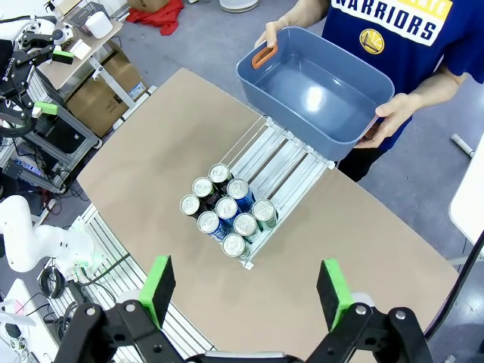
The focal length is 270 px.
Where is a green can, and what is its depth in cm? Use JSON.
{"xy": [265, 212], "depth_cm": 60.4}
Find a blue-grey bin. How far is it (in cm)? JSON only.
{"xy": [323, 94], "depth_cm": 56.0}
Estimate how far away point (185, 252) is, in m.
0.750
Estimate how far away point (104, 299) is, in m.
0.875
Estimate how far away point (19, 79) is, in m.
0.287
